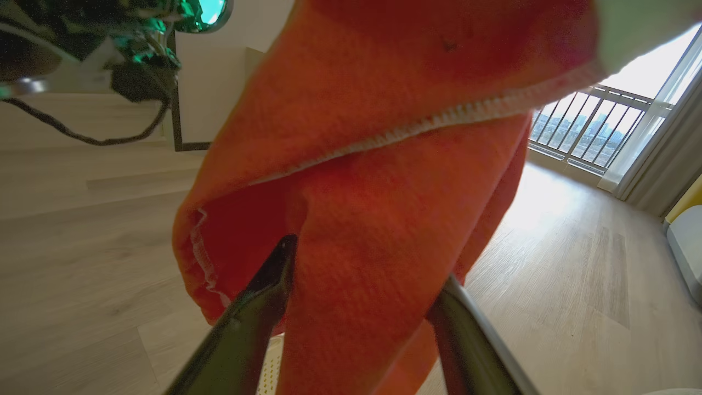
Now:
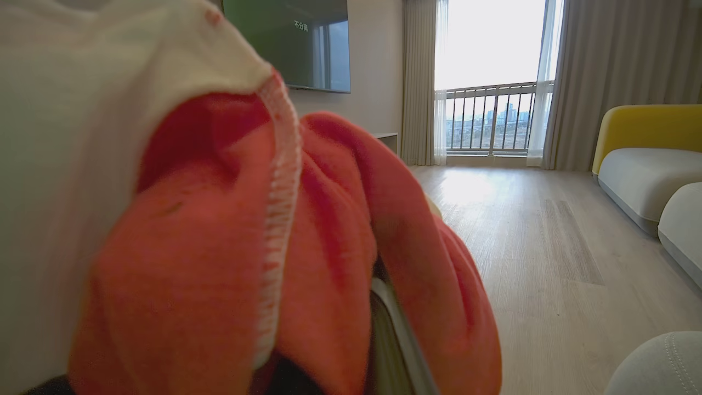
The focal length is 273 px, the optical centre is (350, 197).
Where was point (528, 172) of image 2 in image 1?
[596, 193]
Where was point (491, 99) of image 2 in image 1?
[594, 100]
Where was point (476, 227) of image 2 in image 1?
[520, 225]
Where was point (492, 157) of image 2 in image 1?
[566, 163]
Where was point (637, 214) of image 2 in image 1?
[695, 278]
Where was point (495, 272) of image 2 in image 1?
[525, 274]
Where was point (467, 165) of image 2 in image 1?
[534, 162]
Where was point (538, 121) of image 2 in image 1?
[633, 144]
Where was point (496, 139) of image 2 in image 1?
[578, 147]
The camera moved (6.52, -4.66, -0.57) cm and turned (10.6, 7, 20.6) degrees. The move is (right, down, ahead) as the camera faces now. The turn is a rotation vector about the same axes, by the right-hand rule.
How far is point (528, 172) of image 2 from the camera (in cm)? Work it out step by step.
In image 1: (596, 193)
Lens distortion: small
With the camera's turn undone = (596, 193) rotated by (-10.6, -7, -20.6) degrees = (533, 168)
Parallax in x = 533 − 528 = 5 px, too small to triangulate
Estimated depth ≈ 272.1 cm
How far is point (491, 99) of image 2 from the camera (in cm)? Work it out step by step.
In image 1: (594, 100)
Lens distortion: too large to triangulate
Estimated depth ≈ 304.9 cm
